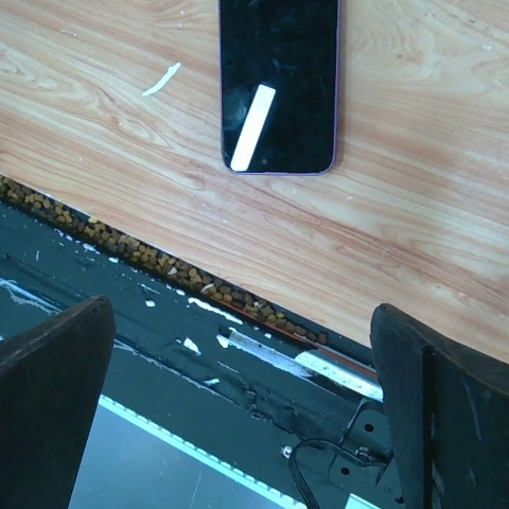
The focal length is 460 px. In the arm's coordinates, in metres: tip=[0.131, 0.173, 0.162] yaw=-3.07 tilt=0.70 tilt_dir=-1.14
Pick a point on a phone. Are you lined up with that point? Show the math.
Phone: at (277, 32)
Going straight down, the gripper lands at: (320, 228)
Offset right in the image: about -0.024 m
Offset up in the image: about 0.115 m
Image right, in the arm's axes = (cos(yaw), sin(yaw)) = (cos(-3.07), sin(-3.07)) = (-0.997, -0.072)
Image up, in the arm's axes = (-sin(yaw), cos(yaw)) = (0.072, -0.997)
Move = offset right * image right + offset up * image up = -0.024 * (-0.997, -0.072) + 0.115 * (0.072, -0.997) = (0.032, -0.113) m
Goal = tip + move = (0.131, 0.173) + (0.032, -0.113) = (0.163, 0.060) m
Distance to move = sqrt(0.032^2 + (-0.113)^2) = 0.117 m
Lined up (within 0.02 m)? 0.117 >= 0.02, so no
